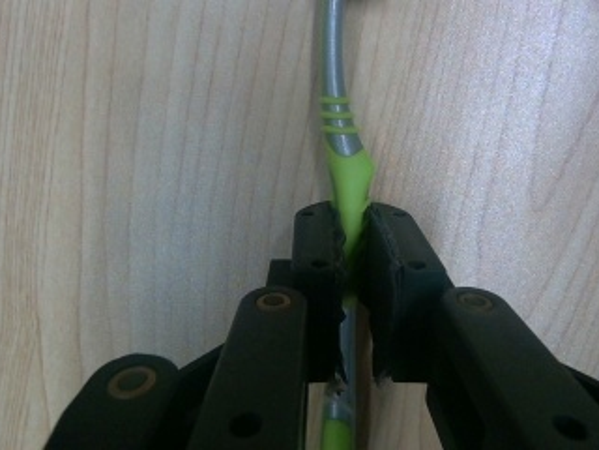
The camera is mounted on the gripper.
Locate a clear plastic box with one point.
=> clear plastic box not visible
Tell me the distance between the camera and the toothbrush handle. Report lengths in centimeters. Leave out the unit.
=> 8.5
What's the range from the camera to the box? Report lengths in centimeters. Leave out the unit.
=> not in this picture
